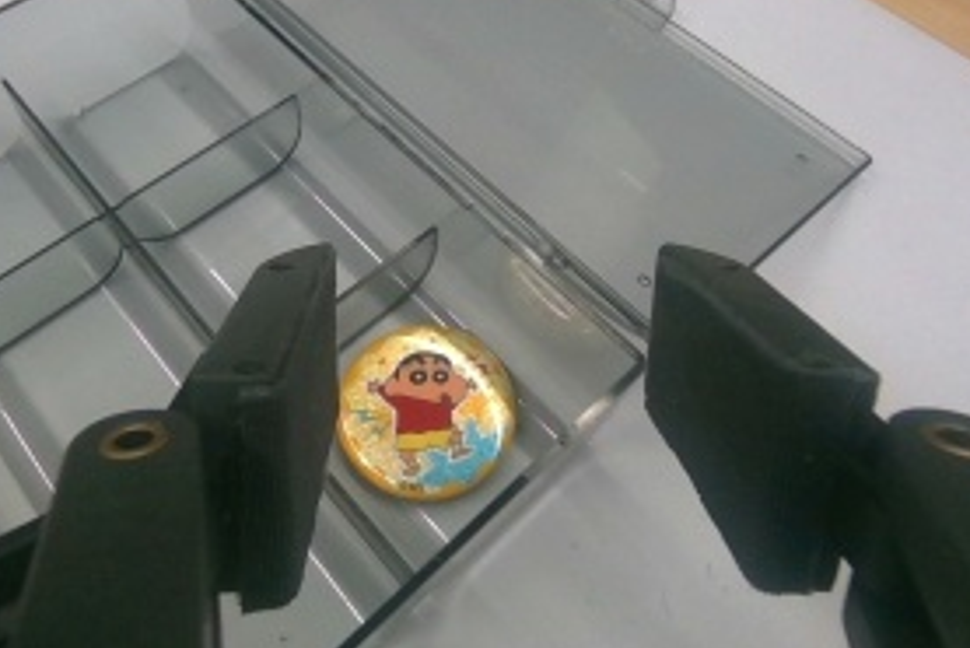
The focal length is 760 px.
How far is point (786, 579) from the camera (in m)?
0.073
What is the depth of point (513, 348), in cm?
19.6
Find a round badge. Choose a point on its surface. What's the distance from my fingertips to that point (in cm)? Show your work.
Where the fingertips would meet: at (472, 300), depth: about 11.2 cm
Round badge: at (425, 425), depth: about 18.1 cm
Forward = object depth - fingertip depth = 18.1 - 11.2 = 6.9 cm
Right of the fingertips: about -0.6 cm
Down from the fingertips: about 3.4 cm
Distance = sqrt(forward^2 + right^2 + down^2) = sqrt(6.9^2 + (-0.6)^2 + 3.4^2) = 7.7 cm
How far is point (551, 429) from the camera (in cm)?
18.9
